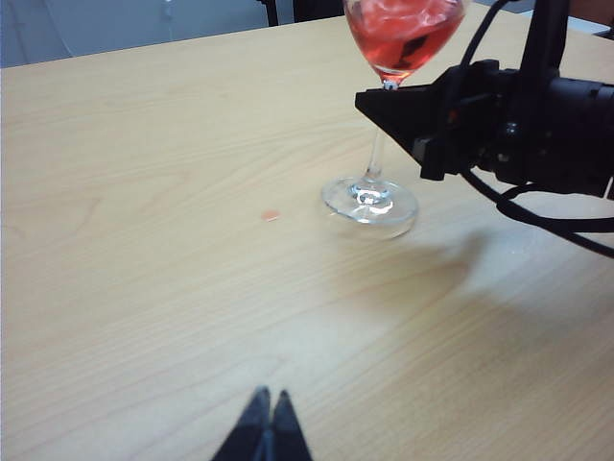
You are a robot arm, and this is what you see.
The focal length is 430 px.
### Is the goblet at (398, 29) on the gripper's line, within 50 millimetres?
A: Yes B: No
B

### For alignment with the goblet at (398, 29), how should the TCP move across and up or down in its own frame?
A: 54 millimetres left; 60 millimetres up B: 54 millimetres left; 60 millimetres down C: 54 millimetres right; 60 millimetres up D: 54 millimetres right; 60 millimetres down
C

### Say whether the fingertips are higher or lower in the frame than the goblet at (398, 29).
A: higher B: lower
B

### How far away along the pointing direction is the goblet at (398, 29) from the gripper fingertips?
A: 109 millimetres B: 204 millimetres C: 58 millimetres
B

